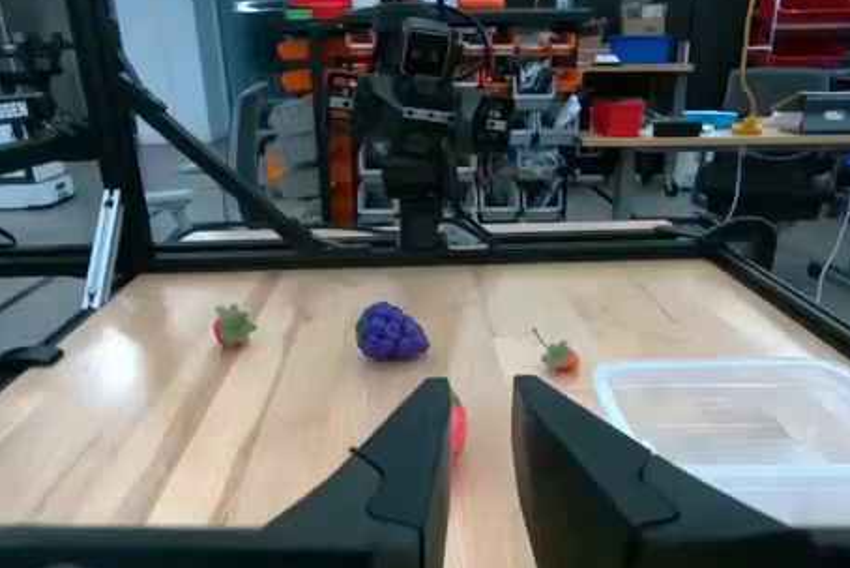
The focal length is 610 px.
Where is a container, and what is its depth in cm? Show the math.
Location: (618, 115)
Opposite edges: (592, 118), (643, 118)
Size in the image = 643 − 592 = 51 px
Real size ≈ 19.8 cm
Depth = focal length × real size ÷ size in the image = 610 × 19.8 ÷ 51 = 236.8 cm
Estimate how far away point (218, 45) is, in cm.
471.6
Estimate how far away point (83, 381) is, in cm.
51.2
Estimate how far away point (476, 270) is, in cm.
74.8
